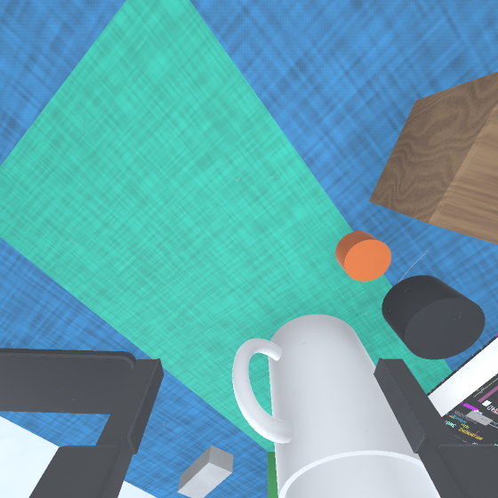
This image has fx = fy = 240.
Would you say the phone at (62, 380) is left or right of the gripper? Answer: Left.
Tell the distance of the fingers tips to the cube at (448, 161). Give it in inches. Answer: Roughly 4.9 inches.
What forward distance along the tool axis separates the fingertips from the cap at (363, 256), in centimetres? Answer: Roughly 6.0 centimetres.
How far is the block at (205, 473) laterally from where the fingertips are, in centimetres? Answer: Left by 5.6 centimetres.
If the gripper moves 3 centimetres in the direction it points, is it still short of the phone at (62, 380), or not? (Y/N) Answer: Y.
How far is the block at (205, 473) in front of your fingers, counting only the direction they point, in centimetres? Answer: Roughly 4.3 centimetres.
